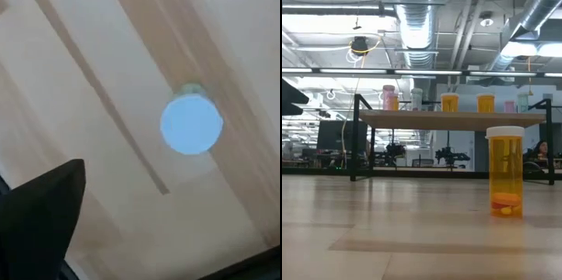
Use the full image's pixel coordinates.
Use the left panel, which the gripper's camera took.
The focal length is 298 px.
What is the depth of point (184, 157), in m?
0.200
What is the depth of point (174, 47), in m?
0.178
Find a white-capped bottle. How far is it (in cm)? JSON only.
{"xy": [191, 123], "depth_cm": 12.8}
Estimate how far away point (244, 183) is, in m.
0.200
